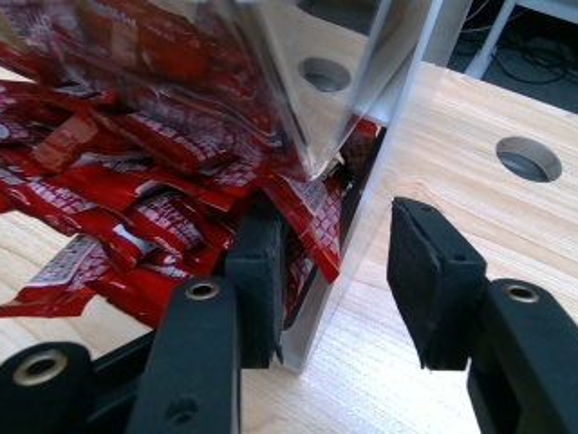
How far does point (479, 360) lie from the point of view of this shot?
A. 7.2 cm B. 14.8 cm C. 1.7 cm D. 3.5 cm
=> A. 7.2 cm
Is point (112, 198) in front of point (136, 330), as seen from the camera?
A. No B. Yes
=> B. Yes
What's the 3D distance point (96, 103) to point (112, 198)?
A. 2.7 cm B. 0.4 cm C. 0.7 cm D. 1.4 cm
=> A. 2.7 cm
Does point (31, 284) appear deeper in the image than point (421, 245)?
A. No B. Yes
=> B. Yes
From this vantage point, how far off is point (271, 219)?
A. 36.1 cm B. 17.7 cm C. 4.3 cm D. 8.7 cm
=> D. 8.7 cm
